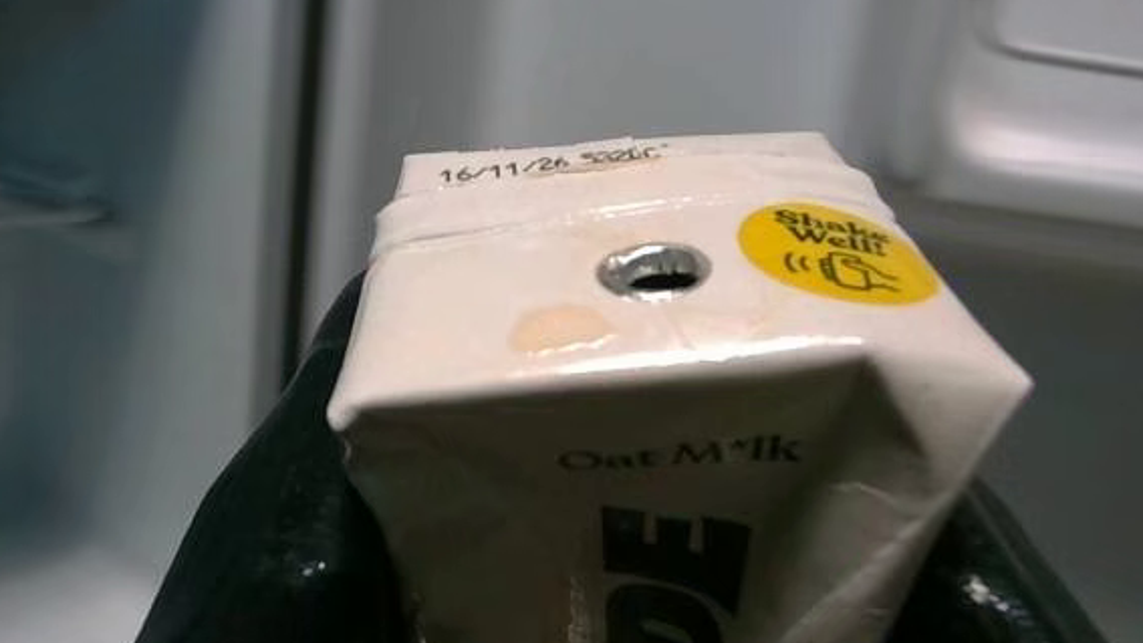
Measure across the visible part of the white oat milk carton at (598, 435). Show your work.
Physical size ≈ 4.4 cm
Edge pixels: (343, 435), (994, 435)
Apparent size = 994 - 343 = 651 px
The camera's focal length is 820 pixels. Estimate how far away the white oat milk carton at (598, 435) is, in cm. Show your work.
Depth = focal length · physical size / apparent size = 820 · 4.4 / 651 = 5.5 cm
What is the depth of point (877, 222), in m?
0.066
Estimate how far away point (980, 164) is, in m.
0.183
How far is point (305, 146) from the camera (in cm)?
30.4
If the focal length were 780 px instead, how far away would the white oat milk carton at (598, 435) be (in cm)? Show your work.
Depth = focal length · physical size / apparent size = 780 · 4.4 / 651 = 5.3 cm
